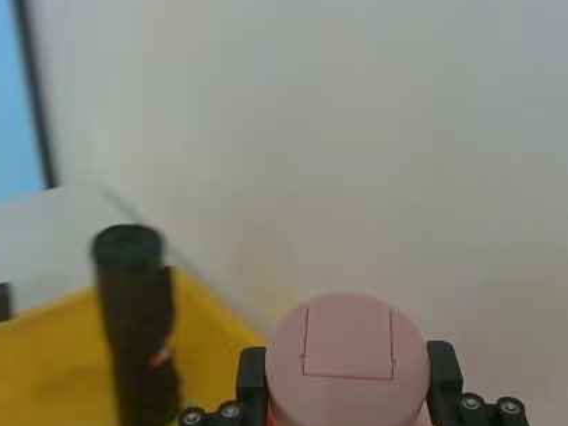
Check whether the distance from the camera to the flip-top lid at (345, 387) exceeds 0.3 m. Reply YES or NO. NO.
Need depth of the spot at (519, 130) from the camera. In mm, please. 279 mm.
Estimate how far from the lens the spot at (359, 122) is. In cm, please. 36.3 cm.
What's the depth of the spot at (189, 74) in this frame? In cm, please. 52.5 cm.
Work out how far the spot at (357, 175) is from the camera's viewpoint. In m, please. 0.378 m.
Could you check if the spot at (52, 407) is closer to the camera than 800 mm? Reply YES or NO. YES.
